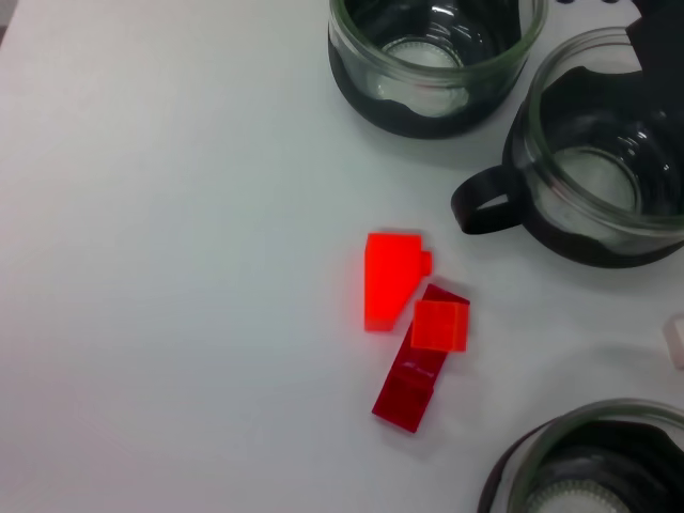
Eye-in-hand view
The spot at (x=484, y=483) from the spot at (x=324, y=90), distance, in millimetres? Roughly 167 mm.
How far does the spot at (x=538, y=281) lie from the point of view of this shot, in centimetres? Roughly 24.6 cm.
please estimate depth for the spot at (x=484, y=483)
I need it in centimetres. Roughly 21.6 cm.
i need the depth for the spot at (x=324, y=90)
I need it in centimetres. Roughly 27.4 cm.
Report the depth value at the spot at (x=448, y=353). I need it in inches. Roughly 9.1 in.
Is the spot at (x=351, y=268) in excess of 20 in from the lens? No.
